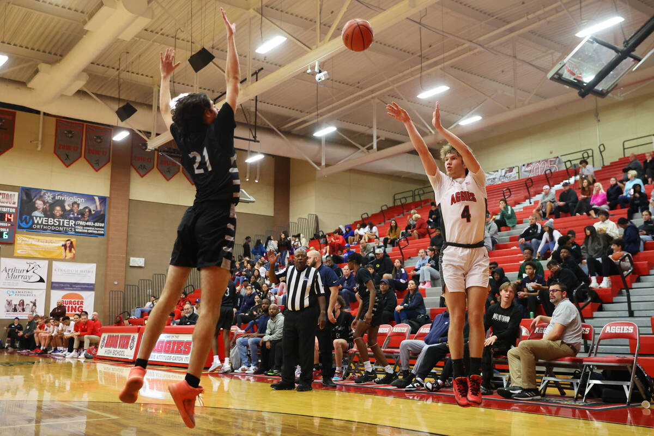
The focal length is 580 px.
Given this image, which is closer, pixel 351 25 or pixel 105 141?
pixel 351 25

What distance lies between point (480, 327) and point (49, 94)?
1759 centimetres

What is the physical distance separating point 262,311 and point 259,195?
16.1 metres

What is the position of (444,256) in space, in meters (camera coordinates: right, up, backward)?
(0.94, -0.31, -4.63)

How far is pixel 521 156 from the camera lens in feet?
81.1

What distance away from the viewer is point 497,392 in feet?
23.1

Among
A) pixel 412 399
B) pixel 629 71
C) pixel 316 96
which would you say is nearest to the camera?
pixel 412 399

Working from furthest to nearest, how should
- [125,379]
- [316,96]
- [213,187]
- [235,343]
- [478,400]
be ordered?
[316,96]
[235,343]
[125,379]
[478,400]
[213,187]

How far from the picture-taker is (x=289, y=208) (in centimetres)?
2775

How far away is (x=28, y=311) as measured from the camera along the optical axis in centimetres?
2097

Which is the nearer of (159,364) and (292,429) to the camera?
(292,429)

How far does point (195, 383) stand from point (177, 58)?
16.8m

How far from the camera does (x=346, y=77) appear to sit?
2062 centimetres

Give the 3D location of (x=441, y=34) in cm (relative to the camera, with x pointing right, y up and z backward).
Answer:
(320, 513, -1617)

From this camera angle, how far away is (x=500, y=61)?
1952cm

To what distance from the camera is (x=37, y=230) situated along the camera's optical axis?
21.7 meters

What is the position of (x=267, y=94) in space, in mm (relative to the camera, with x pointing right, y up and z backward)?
(-2213, 4641, -21688)

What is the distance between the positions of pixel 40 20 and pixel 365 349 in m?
13.8

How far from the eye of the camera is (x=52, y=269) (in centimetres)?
2175

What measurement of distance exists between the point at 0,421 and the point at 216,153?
2.39m

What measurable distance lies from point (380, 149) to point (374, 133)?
638cm

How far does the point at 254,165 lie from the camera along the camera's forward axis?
26672 mm

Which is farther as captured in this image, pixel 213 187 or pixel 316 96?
pixel 316 96
